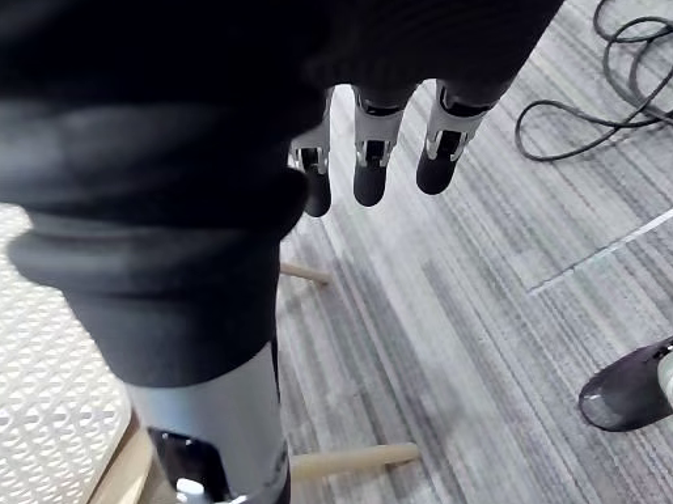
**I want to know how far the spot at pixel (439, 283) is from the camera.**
About 0.632 m from the camera.

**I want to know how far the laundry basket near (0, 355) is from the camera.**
About 0.293 m from the camera.

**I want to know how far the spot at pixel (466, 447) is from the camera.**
About 0.550 m from the camera.

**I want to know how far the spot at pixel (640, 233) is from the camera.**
About 0.473 m from the camera.

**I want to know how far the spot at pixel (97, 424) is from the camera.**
About 0.301 m from the camera.

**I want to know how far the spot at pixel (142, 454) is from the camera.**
About 0.314 m from the camera.

